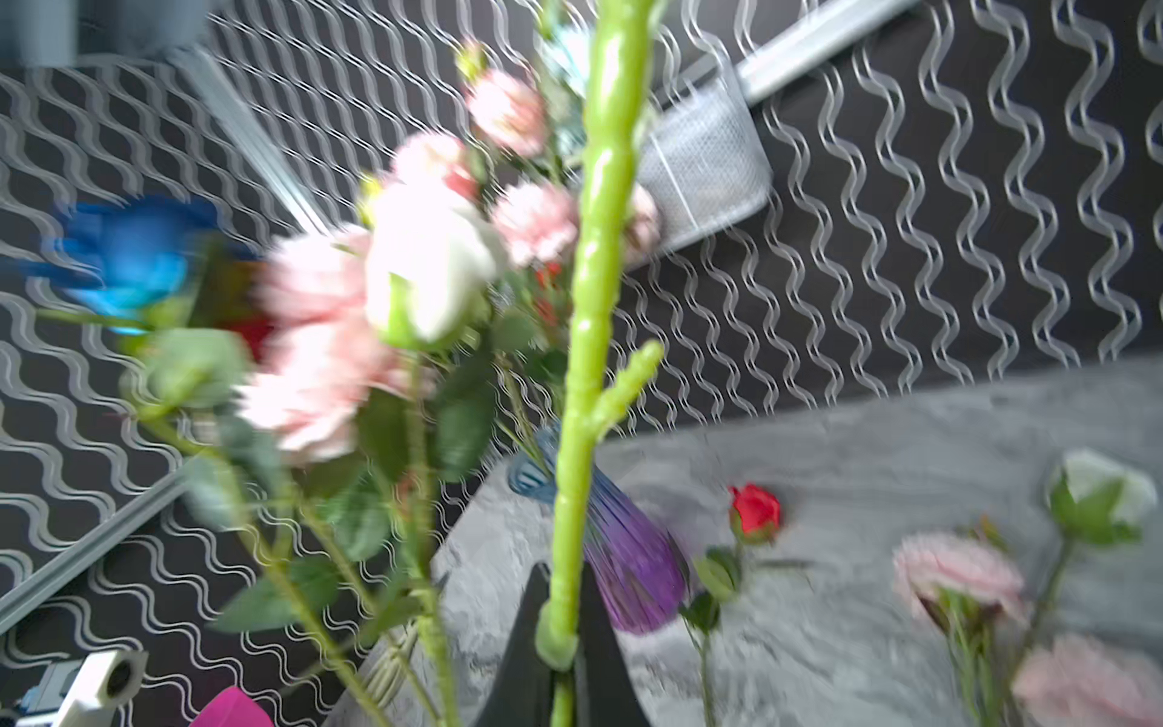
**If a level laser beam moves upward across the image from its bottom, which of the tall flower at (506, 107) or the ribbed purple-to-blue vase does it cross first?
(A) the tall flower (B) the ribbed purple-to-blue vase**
(B)

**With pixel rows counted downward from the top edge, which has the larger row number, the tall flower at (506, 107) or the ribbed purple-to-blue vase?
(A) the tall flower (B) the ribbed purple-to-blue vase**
(B)

